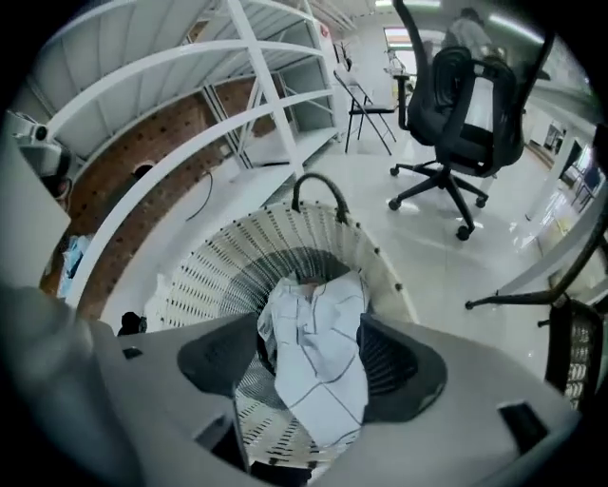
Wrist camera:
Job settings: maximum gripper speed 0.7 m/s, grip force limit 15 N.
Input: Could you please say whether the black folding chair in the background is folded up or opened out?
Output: The black folding chair is opened out.
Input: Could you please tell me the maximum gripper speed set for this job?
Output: The maximum gripper speed is set to 0.7 m/s.
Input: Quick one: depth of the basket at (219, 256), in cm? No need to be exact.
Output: 33 cm
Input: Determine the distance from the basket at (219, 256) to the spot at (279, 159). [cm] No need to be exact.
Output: 112 cm
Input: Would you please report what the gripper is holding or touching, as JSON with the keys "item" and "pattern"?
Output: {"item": "white cloth", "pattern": "dark grid lines"}
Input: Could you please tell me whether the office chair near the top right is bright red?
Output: No, that office chair is black.
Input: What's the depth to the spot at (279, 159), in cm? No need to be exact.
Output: 114 cm
